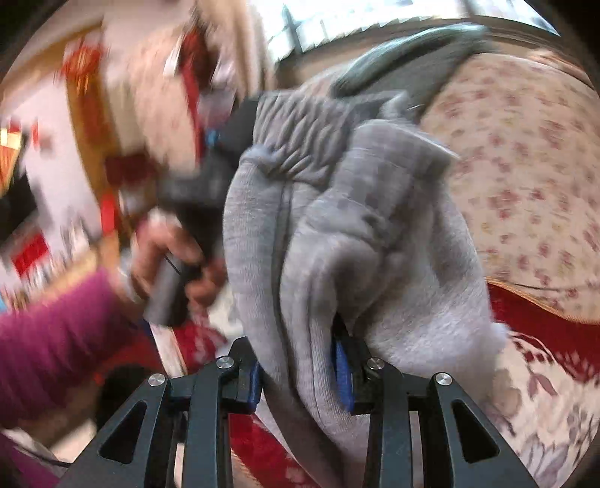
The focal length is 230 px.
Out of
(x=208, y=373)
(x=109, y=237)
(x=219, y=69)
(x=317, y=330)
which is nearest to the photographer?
(x=208, y=373)

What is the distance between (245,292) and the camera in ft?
0.308

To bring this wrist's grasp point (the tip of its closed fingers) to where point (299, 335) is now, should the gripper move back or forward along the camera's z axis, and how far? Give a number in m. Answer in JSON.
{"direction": "back", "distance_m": 0.037}

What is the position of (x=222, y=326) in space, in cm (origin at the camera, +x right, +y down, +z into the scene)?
(-12.9, 11.9, 37.6)

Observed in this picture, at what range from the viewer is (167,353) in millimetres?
375

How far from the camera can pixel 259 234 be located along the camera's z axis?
0.099 meters

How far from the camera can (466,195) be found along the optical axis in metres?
0.362

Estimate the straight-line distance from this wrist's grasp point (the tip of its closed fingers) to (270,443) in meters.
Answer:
0.201

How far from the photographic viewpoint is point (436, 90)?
342mm

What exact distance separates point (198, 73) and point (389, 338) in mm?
1417

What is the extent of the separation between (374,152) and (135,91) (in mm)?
1942

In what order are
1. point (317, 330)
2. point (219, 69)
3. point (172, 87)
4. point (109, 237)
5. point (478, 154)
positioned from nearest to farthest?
point (317, 330) < point (478, 154) < point (219, 69) < point (172, 87) < point (109, 237)

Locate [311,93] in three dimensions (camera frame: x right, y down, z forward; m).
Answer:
(0.049, -0.548, 0.624)

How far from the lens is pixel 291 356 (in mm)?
94

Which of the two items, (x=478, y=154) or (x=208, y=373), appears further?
(x=478, y=154)

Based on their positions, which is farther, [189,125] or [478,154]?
[189,125]

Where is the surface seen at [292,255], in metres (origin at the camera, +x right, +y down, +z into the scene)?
(-0.002, -0.001, 0.099)

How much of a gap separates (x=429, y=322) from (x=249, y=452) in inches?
10.19

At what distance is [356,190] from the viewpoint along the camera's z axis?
3.85 inches

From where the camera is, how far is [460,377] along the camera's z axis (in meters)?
0.088

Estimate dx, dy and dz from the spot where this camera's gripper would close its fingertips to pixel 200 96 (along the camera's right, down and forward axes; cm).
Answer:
(-41.5, -73.3, 62.2)

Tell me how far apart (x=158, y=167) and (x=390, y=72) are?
4.926ft

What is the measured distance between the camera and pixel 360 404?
0.065 metres

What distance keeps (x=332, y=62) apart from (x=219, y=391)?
120.6 cm

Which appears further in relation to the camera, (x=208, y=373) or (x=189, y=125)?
(x=189, y=125)

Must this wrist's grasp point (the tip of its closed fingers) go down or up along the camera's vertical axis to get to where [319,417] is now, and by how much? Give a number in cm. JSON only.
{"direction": "down", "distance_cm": 3.6}

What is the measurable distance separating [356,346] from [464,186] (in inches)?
18.04
